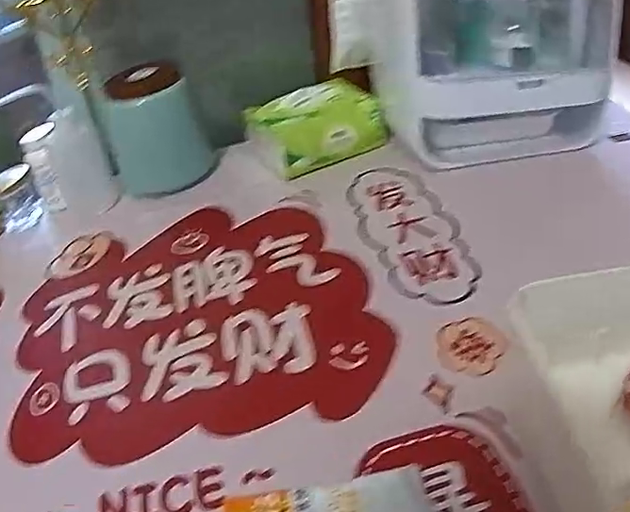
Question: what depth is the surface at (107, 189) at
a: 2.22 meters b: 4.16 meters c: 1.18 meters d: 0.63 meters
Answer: d

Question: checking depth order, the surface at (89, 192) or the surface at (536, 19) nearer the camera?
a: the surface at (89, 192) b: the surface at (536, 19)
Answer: b

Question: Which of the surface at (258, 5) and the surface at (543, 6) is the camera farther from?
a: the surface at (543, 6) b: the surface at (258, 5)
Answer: b

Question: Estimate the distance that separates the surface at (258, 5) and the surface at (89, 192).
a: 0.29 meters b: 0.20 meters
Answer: a

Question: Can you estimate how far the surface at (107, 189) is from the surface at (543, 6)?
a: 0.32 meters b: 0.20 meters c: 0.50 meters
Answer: c

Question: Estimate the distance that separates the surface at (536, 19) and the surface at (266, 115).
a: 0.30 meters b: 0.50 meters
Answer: a

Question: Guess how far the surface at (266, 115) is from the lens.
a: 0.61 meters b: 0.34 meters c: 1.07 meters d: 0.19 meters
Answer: a

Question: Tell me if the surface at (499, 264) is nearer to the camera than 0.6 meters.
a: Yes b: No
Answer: a

